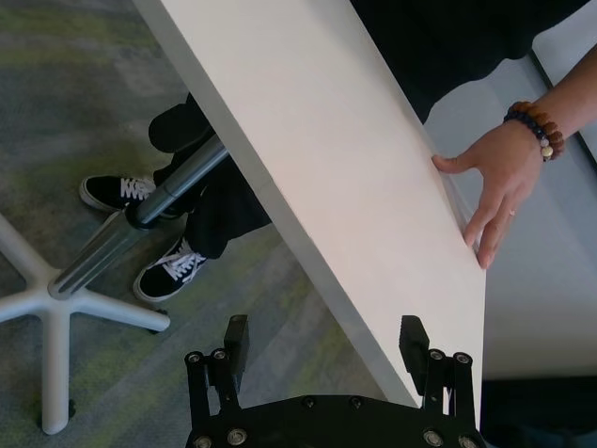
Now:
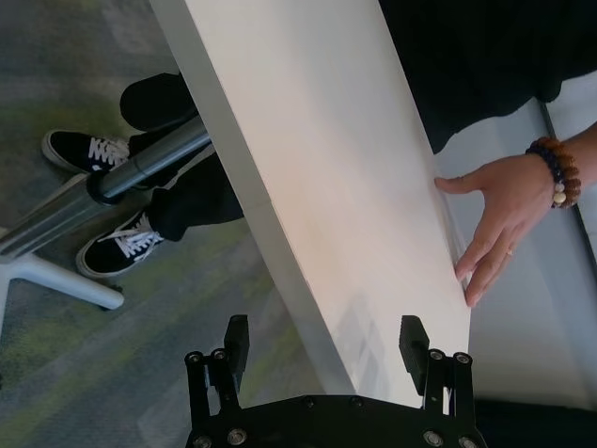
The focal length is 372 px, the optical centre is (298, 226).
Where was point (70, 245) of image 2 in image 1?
[115, 278]
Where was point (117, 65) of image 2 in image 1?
[133, 110]
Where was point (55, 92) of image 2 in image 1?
[84, 143]
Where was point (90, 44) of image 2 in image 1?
[108, 96]
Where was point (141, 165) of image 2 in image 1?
[170, 188]
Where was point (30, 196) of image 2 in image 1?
[76, 238]
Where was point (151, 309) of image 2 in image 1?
[196, 328]
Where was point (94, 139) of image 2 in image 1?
[123, 180]
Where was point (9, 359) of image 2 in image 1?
[78, 386]
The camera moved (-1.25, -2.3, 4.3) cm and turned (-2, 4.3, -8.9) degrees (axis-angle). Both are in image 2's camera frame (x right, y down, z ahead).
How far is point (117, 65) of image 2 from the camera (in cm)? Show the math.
Same point in image 1: (133, 110)
Lens distortion: small
Corrected for the turn = (133, 110) rotated by (2, -4.3, 8.9) degrees = (118, 64)
Parallax in x = 118 − 117 = 1 px, too small to triangulate
Depth ≈ 107.7 cm
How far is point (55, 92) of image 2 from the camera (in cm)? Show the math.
Same point in image 1: (84, 143)
Lens distortion: small
Corrected for the turn = (84, 143) rotated by (2, -4.3, 8.9) degrees = (60, 89)
Parallax in x = 60 − 55 = 5 px, too small to triangulate
Depth ≈ 90.2 cm
